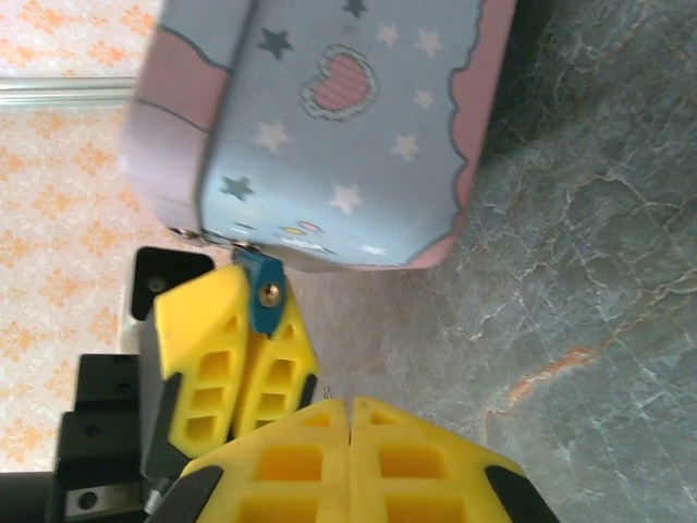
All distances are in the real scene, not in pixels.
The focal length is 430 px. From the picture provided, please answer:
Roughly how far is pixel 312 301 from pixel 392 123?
43.0 cm

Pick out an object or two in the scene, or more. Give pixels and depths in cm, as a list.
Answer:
- key [327,389]: 50.4 cm
- padlock [263,307]: 13.8 cm

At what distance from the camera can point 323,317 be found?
46.2 centimetres

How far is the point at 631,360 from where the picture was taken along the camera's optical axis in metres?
0.117

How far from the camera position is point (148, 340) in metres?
0.157

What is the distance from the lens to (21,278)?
25.48 inches

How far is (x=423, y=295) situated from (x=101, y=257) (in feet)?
2.088

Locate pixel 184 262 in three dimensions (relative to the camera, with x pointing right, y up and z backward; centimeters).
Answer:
(-9.0, -0.2, -22.6)

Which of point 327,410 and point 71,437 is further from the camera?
point 71,437

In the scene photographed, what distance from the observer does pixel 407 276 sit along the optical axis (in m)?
0.245

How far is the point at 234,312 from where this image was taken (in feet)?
0.446

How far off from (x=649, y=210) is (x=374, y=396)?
0.879 feet

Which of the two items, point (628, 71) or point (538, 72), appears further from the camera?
point (538, 72)

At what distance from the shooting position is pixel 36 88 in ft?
2.274

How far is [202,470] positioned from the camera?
6.3 centimetres

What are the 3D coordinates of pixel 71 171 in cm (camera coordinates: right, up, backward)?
(-46.8, 14.4, -70.2)

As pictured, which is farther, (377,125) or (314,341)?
(314,341)

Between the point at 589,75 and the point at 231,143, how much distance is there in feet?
0.320
